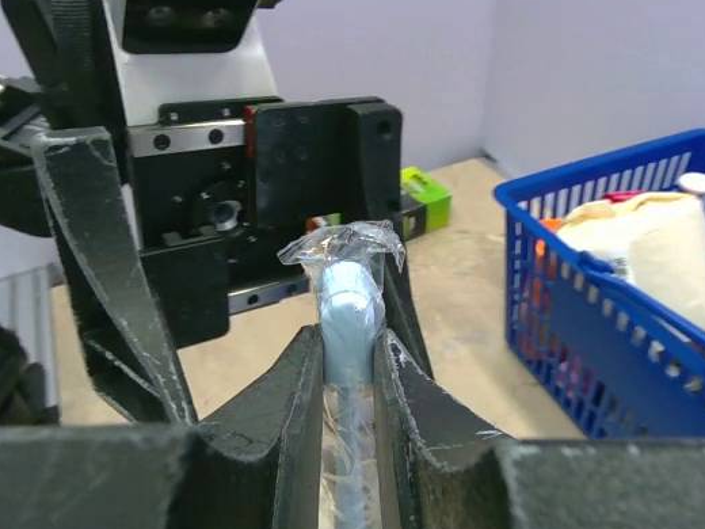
[request] Using depth, how far is the spot at column 686, row 402 from the spot at column 195, row 361?
[reply] 48.0 cm
[request] Given the spot at column 76, row 258 and the spot at column 378, row 330, return the one farther from the camera.
[reply] the spot at column 76, row 258
[request] From where this photo was taken, how far away is the spot at column 301, row 148?
[reply] 21.1 cm
[request] How much more depth does the spot at column 195, row 361 have than the spot at column 686, row 402?
[reply] 25.1 cm
[request] how far away is the spot at column 641, row 182 from the camera in this shot
[reply] 56.1 cm
